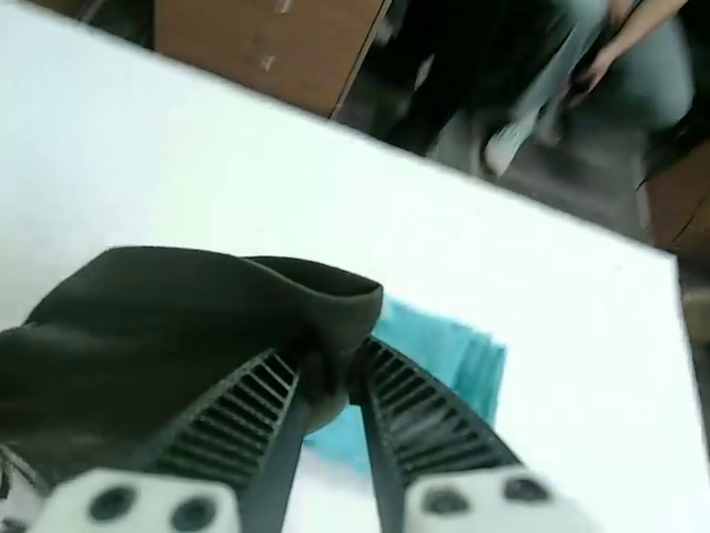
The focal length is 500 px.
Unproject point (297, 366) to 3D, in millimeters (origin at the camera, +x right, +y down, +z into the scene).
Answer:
(-16, 24, 118)

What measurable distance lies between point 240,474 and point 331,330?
5.1cm

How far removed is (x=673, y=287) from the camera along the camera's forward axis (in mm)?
580

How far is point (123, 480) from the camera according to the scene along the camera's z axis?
0.242 feet

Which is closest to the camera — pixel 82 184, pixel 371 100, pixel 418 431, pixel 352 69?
pixel 418 431

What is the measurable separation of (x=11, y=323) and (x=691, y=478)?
582mm

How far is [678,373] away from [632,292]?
0.307 ft

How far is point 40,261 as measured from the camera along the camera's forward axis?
353 millimetres

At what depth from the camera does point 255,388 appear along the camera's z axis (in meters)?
0.11

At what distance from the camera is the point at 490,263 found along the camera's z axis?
498mm

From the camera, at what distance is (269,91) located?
1313mm

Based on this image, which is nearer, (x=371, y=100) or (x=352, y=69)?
(x=352, y=69)

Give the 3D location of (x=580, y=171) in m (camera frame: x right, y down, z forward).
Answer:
(0.742, -0.331, 1.744)

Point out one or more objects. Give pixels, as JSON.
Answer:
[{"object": "dark shirt", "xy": [166, 322]}]

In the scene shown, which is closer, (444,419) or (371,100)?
(444,419)

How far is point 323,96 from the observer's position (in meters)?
1.30

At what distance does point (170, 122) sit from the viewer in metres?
0.44

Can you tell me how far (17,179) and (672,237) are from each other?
1.79 m
